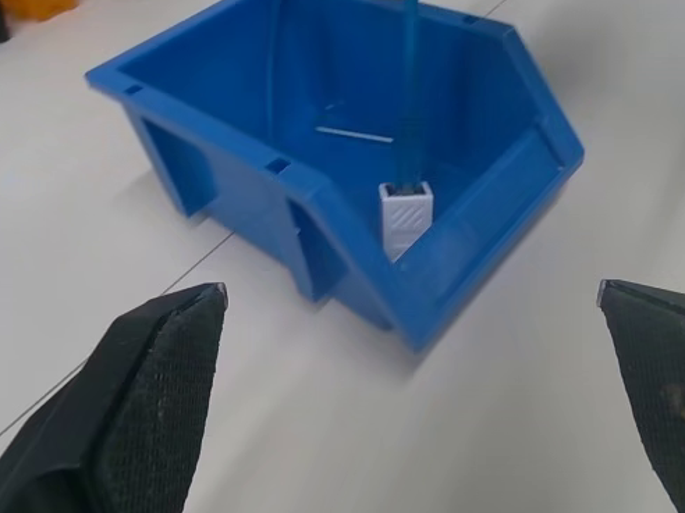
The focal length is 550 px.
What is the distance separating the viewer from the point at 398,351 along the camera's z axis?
0.220 m

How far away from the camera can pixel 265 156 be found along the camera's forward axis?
0.604ft

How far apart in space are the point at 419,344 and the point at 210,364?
0.109 metres

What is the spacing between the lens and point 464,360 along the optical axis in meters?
0.212

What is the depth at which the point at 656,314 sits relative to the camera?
0.083 meters

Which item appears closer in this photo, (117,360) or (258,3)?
(117,360)

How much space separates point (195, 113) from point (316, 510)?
15.0 centimetres

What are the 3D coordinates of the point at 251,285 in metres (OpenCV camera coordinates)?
(-0.041, 0.013, 0.252)

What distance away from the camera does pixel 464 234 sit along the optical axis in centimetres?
20.5

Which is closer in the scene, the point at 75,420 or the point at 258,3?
the point at 75,420

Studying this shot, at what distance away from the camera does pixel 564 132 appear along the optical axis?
230mm

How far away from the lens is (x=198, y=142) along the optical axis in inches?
7.88

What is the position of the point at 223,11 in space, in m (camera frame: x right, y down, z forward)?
(-0.056, -0.116, 0.260)

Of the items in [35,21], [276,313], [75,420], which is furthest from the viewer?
[35,21]

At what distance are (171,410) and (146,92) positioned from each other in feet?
0.595

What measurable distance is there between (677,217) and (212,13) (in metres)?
0.236

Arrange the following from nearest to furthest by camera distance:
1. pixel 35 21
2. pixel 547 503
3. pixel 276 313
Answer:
1. pixel 547 503
2. pixel 276 313
3. pixel 35 21

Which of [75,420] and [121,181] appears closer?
[75,420]

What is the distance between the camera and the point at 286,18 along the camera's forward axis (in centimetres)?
27.9

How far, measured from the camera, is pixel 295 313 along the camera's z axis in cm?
23.8

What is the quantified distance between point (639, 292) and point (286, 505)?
142 mm

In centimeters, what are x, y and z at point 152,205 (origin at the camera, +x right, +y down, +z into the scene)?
(-10.0, -2.7, 29.4)

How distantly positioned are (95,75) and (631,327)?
23.7 centimetres
